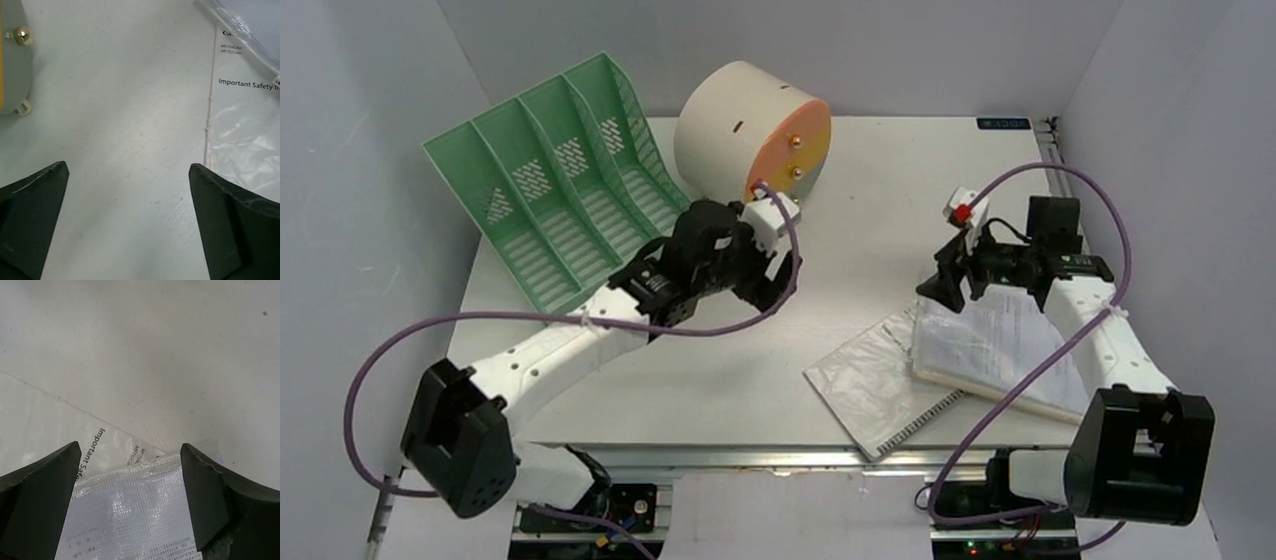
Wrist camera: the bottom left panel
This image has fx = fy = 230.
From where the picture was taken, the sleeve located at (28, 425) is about 29 centimetres away.
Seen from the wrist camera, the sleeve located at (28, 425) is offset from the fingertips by 13 centimetres left.
